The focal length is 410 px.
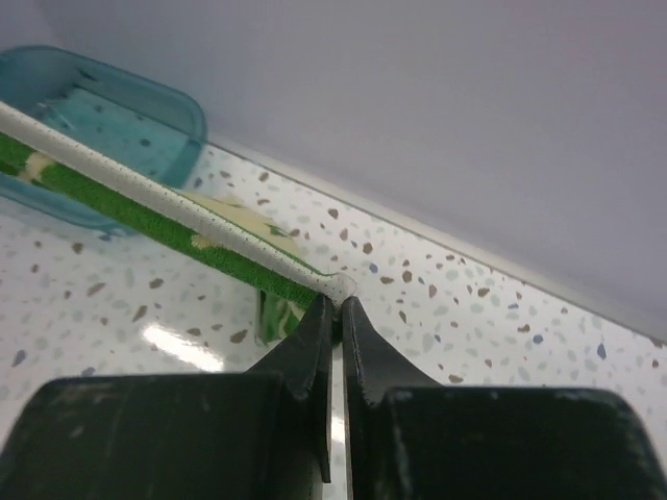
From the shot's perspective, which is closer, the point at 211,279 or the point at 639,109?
the point at 639,109

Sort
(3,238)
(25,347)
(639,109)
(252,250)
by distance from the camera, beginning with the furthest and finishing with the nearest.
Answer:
(3,238), (25,347), (639,109), (252,250)

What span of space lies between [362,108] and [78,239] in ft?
1.446

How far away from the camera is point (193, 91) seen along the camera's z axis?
0.631 m

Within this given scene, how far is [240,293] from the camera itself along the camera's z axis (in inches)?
22.23

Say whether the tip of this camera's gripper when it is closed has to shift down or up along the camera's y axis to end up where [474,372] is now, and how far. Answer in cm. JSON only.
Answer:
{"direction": "down", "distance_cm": 13.4}

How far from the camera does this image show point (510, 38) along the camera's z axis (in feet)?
1.182

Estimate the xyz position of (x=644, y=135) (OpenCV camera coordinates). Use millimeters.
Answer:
(284, -113, 380)

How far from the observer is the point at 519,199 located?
51.7cm

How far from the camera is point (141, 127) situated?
0.680 metres

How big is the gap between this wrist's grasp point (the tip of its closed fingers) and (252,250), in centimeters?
3.7

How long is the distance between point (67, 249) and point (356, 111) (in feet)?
1.469

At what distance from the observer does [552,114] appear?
40.2cm

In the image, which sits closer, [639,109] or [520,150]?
[639,109]

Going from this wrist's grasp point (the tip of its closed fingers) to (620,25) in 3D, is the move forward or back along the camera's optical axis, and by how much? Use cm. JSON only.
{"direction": "forward", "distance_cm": 16.7}

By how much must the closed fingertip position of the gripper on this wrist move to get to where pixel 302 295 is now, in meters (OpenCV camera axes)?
(-0.013, -0.004, 0.003)

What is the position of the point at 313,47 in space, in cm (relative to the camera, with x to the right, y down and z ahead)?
(-3.3, -23.7, 46.3)

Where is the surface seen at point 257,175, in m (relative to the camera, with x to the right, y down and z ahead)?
(-0.134, -0.129, 0.653)

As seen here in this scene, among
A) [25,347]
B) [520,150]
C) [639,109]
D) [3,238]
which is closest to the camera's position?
[639,109]

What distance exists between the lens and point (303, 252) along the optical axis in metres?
0.599

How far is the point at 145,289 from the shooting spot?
55.8cm

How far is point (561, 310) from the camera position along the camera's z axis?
583mm

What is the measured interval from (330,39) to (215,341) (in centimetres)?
39.0

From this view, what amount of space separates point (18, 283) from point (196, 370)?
0.279 m

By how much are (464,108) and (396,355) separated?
414 mm

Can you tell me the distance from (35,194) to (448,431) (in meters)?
0.642
